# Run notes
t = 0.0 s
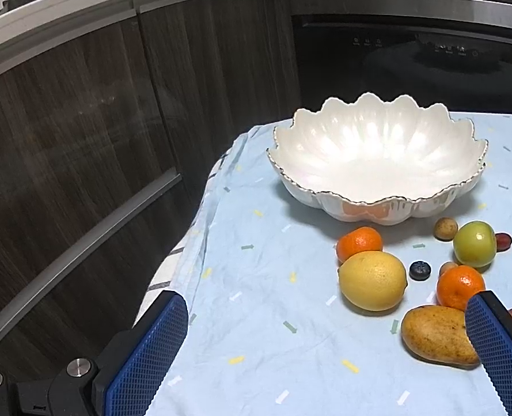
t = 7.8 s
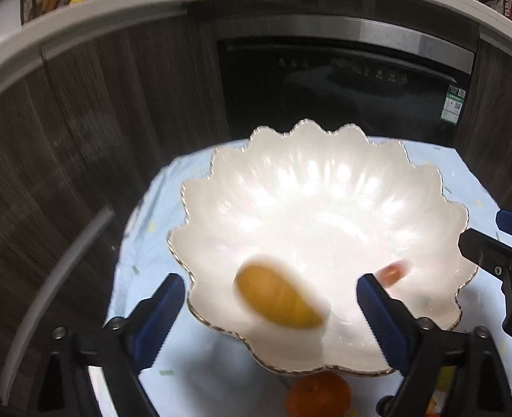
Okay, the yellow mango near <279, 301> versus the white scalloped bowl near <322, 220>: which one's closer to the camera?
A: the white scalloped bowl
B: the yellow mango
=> B
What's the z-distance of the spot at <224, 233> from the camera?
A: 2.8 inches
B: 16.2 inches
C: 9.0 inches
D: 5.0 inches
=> C
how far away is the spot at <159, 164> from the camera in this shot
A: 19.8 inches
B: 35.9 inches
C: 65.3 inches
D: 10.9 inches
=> A
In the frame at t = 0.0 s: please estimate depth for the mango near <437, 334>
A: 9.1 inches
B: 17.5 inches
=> A
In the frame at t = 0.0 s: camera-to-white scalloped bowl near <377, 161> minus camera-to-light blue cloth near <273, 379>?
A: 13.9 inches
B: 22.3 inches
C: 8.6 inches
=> C
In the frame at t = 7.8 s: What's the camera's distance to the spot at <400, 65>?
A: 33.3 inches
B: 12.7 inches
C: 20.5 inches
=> B
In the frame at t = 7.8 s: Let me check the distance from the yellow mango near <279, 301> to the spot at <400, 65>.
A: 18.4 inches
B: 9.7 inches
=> A
